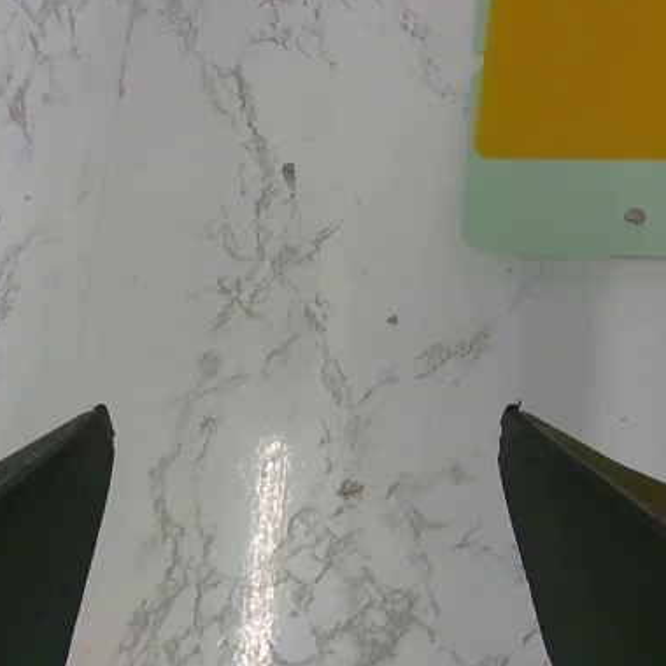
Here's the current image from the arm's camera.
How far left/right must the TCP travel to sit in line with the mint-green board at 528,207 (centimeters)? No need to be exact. 10 cm to the right to line up with the mint-green board at 528,207.
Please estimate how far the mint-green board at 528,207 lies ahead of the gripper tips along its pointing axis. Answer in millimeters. It's 160 mm.
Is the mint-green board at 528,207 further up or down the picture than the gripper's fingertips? In the picture, the mint-green board at 528,207 appears further up.
